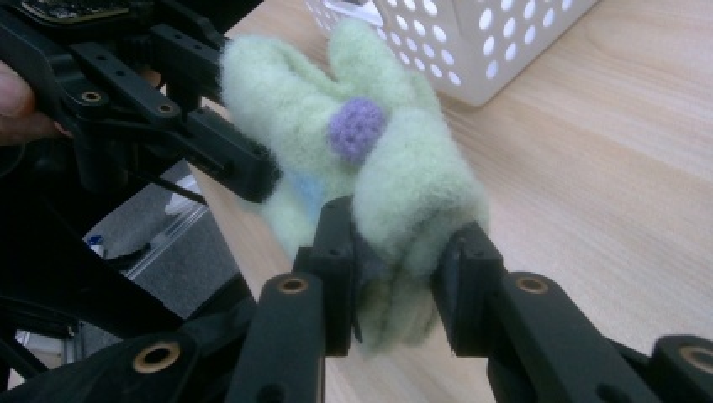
**Which side, left or right, should the arm veer to deliberately nudge the basket at pixel (468, 41)?
[1] right [2] left**
[1] right

**Sharing only one half of the picture, right or left, which half would mostly leave out the basket at pixel (468, 41)?
[1] right [2] left**
[2] left

